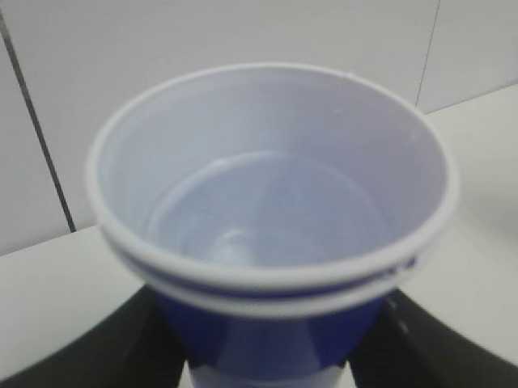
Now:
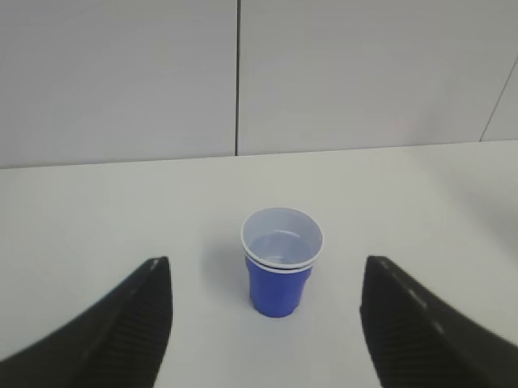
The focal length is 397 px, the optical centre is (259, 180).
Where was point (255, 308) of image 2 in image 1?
out of view
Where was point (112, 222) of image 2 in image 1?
out of view
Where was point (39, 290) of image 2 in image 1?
out of view
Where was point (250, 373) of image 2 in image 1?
out of view
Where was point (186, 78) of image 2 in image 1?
out of view
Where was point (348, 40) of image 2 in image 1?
out of view
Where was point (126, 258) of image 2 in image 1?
out of view
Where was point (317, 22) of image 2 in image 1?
out of view
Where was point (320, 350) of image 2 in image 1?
out of view
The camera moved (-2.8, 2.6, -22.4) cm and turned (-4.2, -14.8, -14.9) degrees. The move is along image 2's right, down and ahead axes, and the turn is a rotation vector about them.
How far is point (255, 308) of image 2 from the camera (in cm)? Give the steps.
Same point in image 1: out of view, so can't triangulate
Depth ≈ 36.5 cm
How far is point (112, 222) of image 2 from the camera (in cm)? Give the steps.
Same point in image 1: out of view, so can't triangulate
Depth ≈ 44.2 cm
